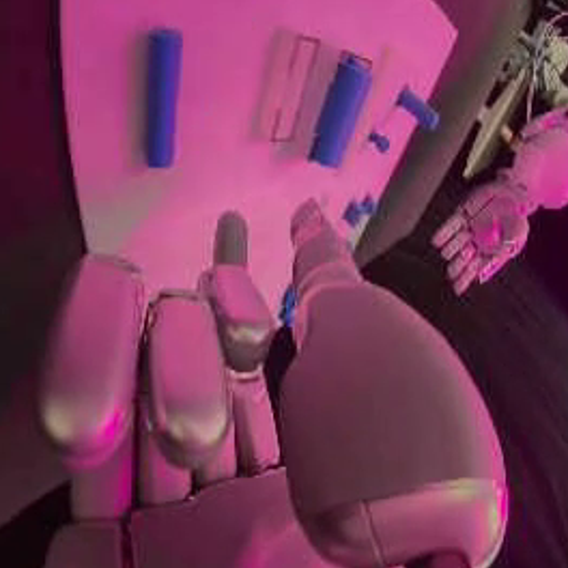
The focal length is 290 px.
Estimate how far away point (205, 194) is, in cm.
17.2
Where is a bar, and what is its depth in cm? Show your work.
Pixel: (164, 97)
Edges: (160, 167), (165, 29)
Apparent span = √((165 − 160)² + (167 − 29)²) = 138 px
True span ≈ 4.8 cm
Depth = focal length × true span ÷ apparent span = 290 × 4.8 ÷ 138 = 10.1 cm
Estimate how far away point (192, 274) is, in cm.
20.4
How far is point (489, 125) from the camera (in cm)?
125.6
